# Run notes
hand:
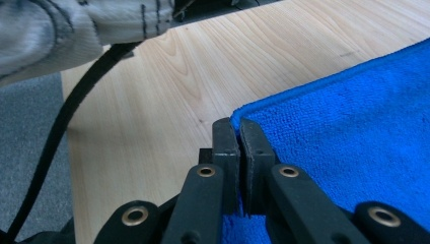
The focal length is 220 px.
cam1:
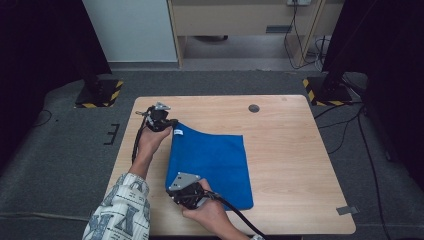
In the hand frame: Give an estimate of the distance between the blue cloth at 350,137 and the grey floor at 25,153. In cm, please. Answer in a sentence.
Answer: The distance is about 114.2 cm.
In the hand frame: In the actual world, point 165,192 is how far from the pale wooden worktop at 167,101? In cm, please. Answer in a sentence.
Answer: That's roughly 9.3 cm.
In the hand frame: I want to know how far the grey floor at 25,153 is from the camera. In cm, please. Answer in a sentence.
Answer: I'd estimate 89.3 cm.
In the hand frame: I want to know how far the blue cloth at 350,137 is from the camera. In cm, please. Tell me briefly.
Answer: Roughly 16.7 cm from the viewpoint.
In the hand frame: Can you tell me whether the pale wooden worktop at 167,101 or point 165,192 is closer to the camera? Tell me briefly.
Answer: Point 165,192, I think.
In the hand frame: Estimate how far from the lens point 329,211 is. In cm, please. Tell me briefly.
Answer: Roughly 5.3 cm.
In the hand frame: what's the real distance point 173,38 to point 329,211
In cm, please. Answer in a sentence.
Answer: They're about 28.6 cm apart.
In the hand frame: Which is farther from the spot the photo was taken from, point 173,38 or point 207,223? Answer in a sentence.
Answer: My answer is point 173,38.
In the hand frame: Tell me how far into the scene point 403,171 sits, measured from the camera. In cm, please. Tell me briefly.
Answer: 17.0 cm, roughly.
